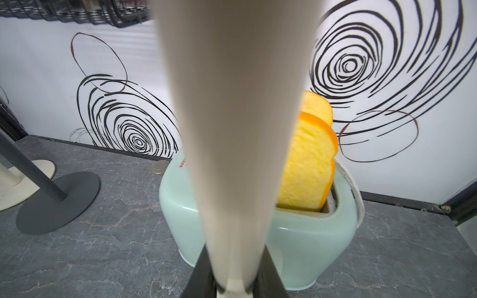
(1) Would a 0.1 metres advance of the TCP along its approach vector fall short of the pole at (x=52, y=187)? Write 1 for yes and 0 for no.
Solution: 1
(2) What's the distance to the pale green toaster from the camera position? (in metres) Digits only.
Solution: 0.157
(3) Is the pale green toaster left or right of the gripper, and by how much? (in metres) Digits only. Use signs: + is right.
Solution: 0.070
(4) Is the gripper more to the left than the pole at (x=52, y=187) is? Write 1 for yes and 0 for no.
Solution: 0
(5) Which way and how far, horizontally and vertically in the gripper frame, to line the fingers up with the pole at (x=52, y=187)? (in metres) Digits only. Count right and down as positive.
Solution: (-0.365, 0.127)
